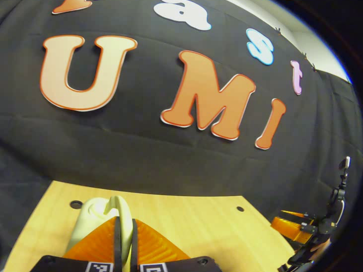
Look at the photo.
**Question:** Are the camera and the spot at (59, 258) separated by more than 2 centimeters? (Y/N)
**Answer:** Y.

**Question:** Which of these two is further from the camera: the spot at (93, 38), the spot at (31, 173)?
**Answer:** The more distant is the spot at (31, 173).

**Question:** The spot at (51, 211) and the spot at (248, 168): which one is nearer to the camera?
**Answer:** The spot at (51, 211) is in front.

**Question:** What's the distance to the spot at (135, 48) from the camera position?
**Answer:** Depth: 44.3 centimeters.

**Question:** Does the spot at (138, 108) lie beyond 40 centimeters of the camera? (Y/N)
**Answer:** Y.

